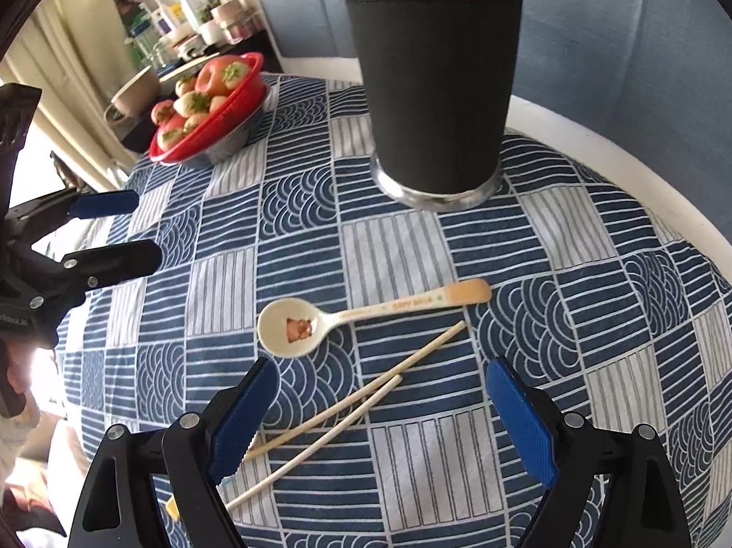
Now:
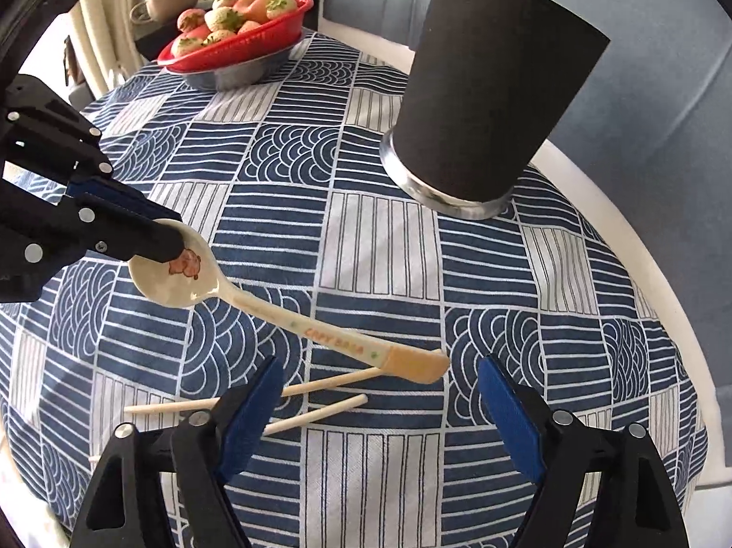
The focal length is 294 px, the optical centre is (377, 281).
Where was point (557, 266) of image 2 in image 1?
[563, 222]
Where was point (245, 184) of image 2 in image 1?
[267, 243]
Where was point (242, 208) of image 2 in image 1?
[271, 264]
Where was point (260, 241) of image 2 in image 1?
[294, 288]
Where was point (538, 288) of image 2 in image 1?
[548, 251]
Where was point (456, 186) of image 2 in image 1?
[445, 183]
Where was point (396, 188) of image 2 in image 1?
[395, 203]
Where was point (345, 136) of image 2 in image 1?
[337, 171]
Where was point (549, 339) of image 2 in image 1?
[571, 295]
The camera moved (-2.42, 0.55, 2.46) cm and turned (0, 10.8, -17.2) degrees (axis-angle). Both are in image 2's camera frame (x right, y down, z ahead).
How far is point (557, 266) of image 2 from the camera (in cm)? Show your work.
Match in image 1: (563, 222)
Lens distortion: too large to triangulate
Depth by eye ≈ 19.9 cm
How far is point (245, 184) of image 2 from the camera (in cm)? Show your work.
Match in image 1: (267, 243)
Lens distortion: too large to triangulate
Depth by eye ≈ 18.6 cm
